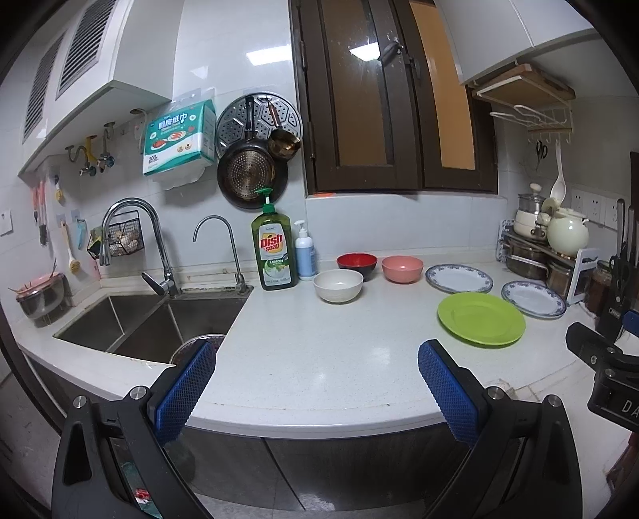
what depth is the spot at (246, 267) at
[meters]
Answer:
Roughly 0.792 meters.
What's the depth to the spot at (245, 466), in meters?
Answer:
Roughly 0.347 meters.
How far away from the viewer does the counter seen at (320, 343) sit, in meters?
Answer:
Roughly 0.454 meters from the viewpoint.
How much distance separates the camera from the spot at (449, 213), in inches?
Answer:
I'd say 28.3 inches.
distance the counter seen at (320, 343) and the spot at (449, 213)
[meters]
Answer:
Roughly 0.608 meters in a straight line.
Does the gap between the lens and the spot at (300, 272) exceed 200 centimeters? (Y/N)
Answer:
N
